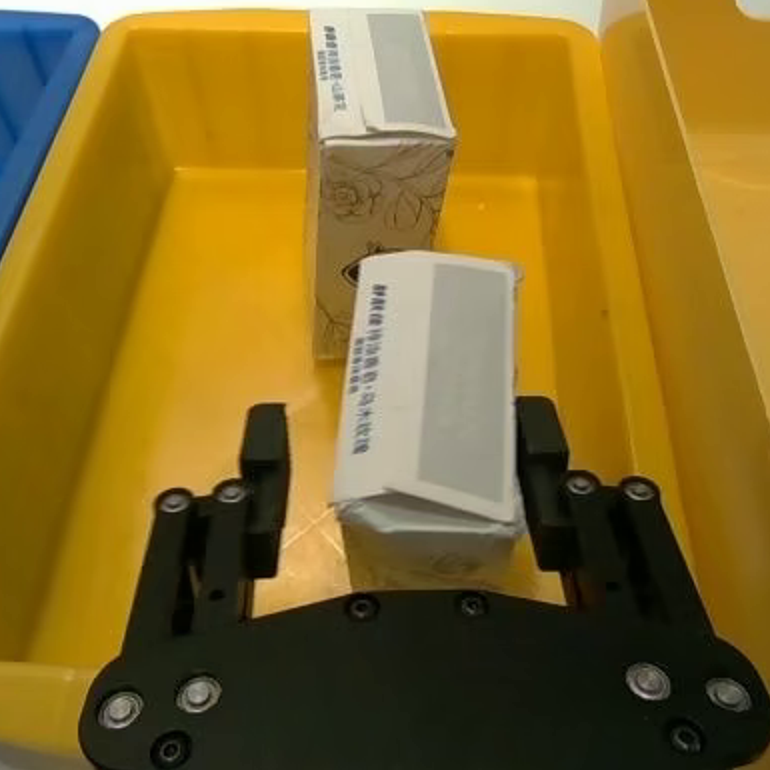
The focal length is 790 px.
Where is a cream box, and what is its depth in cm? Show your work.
Position in the image: (425, 361)
Opposite edges: (341, 420), (513, 420)
Apparent span = 513 − 341 = 172 px
Actual span ≈ 3.1 cm
Distance from the camera = focal length × actual span / apparent span = 790 × 3.1 / 172 = 14.2 cm
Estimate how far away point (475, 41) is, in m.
0.287
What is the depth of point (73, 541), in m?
0.244
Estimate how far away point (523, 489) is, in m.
0.156
